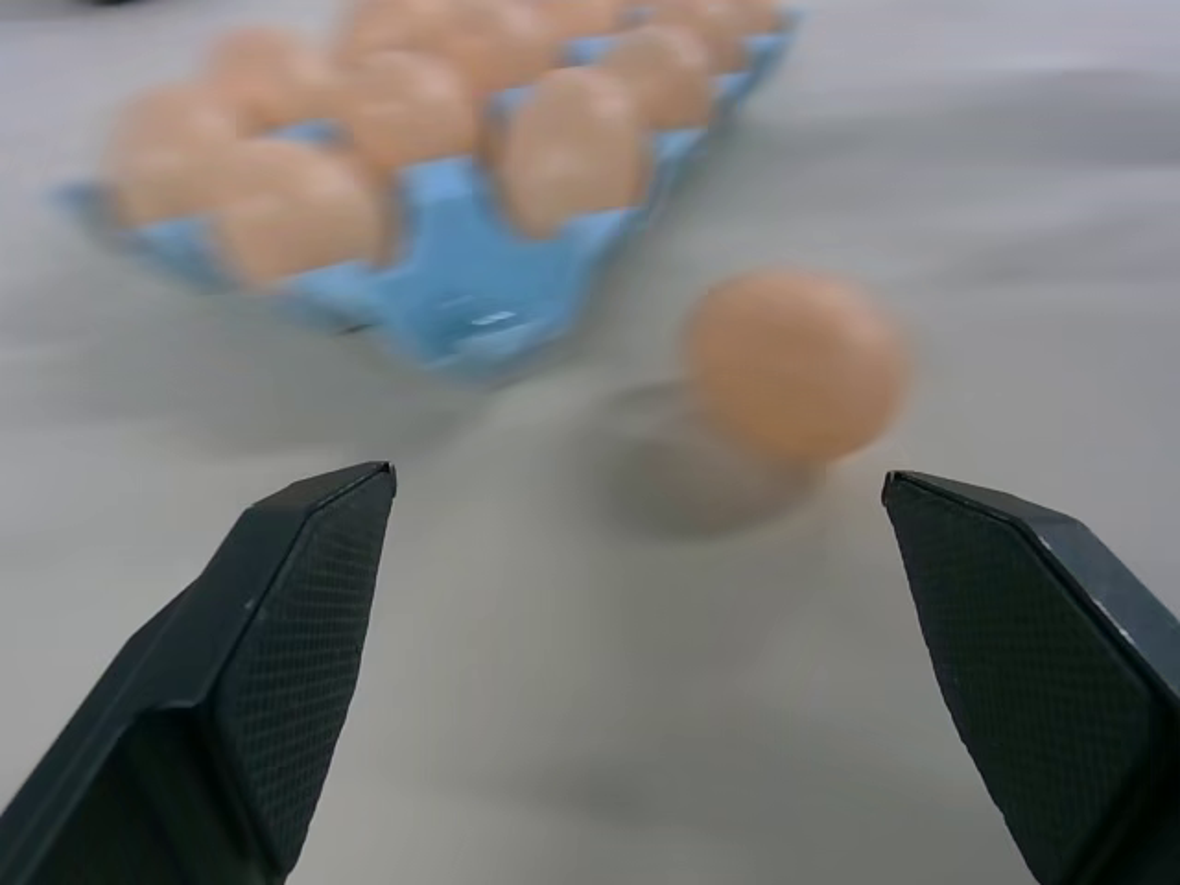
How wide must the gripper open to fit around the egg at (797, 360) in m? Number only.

0.045

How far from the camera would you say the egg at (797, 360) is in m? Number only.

0.142

